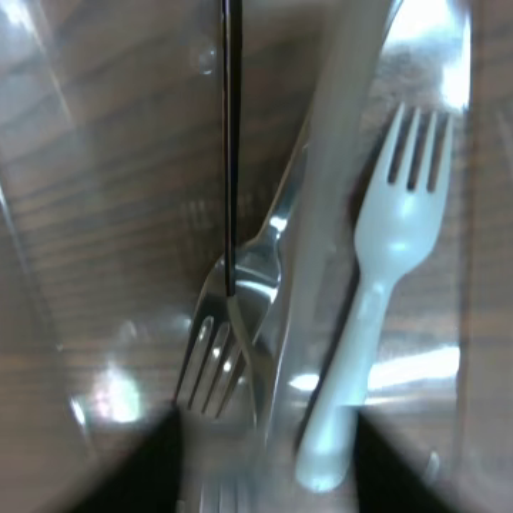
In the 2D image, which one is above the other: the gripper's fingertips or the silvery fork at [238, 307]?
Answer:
The silvery fork at [238, 307] appears above the gripper's fingertips in the 2D image.
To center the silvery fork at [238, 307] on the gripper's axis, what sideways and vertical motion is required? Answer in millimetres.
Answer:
Move 11 millimetres to the left and 22 millimetres down.
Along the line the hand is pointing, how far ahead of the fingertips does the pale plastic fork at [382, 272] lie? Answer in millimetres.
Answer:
Around 68 millimetres to go.
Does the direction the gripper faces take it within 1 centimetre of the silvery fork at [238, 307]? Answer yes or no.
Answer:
no
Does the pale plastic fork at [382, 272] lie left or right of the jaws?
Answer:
Pretty sure it's right.
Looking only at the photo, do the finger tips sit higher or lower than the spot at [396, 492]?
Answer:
The finger tips are higher in the photo.
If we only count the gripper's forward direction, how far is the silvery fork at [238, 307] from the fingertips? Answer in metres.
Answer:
Approximately 0.079 metres.
